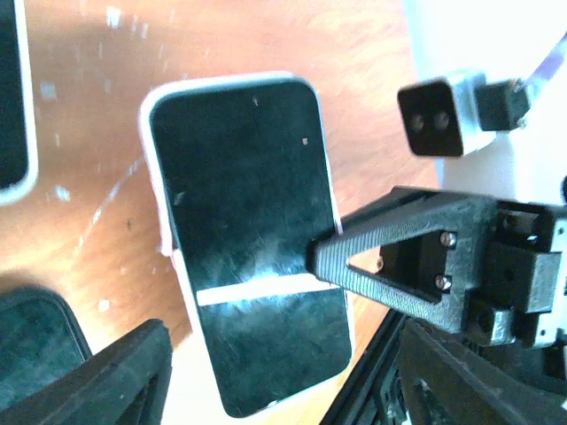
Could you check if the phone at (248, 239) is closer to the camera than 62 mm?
no
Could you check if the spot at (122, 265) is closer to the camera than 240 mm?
yes
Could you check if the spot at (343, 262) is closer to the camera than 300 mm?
yes
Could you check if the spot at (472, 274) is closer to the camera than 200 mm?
yes
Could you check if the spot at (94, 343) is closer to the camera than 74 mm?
no
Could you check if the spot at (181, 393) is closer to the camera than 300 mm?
yes
